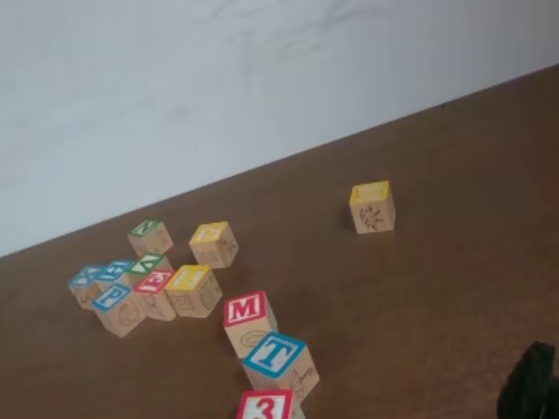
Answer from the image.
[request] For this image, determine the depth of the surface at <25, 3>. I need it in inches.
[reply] 20.5 inches
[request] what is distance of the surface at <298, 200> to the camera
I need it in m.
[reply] 0.528 metres
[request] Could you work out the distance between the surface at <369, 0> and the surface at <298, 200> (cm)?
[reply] 23.2 centimetres
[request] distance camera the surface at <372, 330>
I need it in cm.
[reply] 34.3 centimetres
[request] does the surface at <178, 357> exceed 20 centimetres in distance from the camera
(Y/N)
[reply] Y
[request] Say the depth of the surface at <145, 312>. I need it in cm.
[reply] 42.8 centimetres
